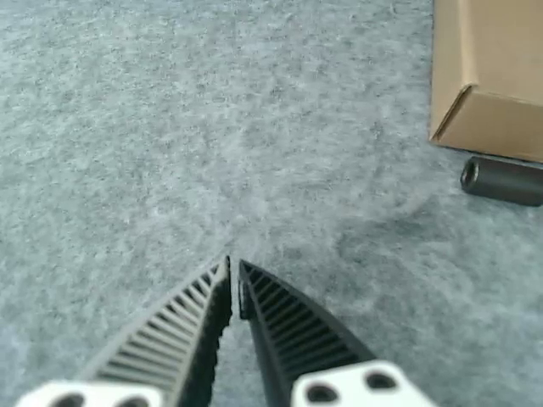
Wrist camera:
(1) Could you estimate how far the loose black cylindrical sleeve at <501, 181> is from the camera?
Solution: Roughly 18.3 cm.
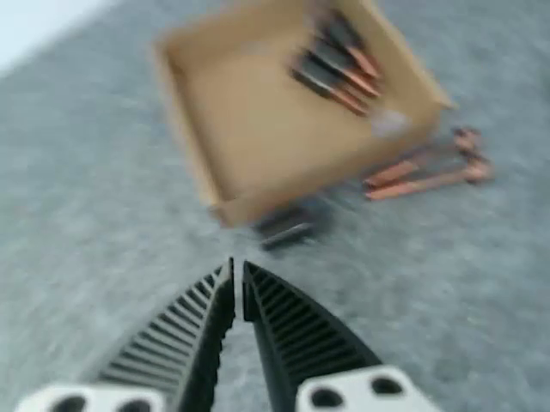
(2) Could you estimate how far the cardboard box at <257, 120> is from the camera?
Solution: Roughly 33.5 cm.
